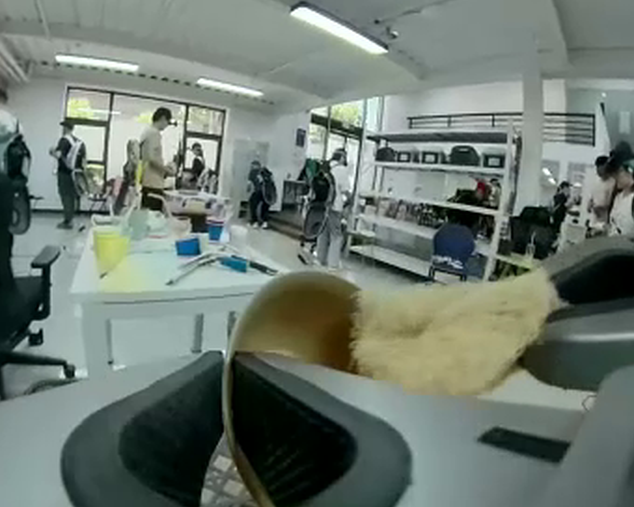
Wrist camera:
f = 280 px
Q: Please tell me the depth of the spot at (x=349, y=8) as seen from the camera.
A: 234 cm
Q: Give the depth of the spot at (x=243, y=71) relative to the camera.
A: 367 cm
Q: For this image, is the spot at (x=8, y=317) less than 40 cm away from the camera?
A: No
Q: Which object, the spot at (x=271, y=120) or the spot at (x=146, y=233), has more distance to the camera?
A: The spot at (x=271, y=120)
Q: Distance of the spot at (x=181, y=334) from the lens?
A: 163 cm
